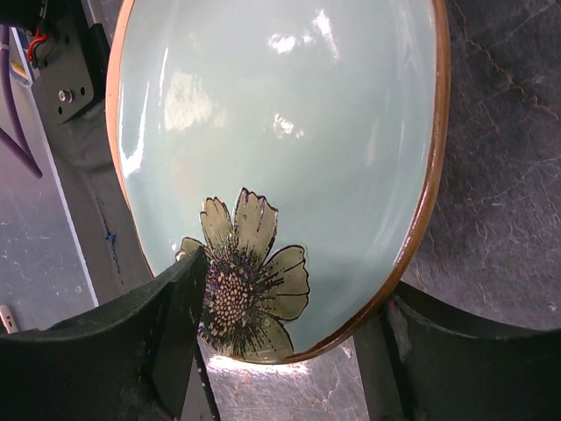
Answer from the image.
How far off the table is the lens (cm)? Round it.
The camera is at 16 centimeters.
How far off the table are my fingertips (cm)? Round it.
The drop is 4 centimeters.
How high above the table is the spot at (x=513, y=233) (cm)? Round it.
Its height is 0 centimeters.
